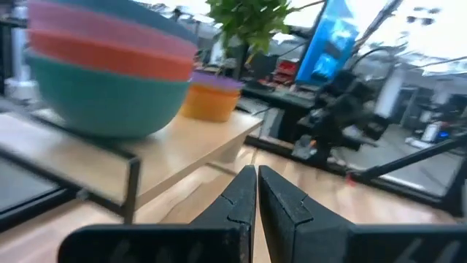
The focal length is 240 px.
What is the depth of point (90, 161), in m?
0.19
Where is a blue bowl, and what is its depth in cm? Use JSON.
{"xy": [111, 105], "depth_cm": 18.8}
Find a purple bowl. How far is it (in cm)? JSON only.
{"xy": [221, 82], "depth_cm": 37.7}
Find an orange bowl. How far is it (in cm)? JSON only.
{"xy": [99, 55], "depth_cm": 17.3}
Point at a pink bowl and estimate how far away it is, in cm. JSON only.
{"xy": [75, 22], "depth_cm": 16.6}
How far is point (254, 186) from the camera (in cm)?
8.2
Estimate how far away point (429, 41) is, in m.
4.43
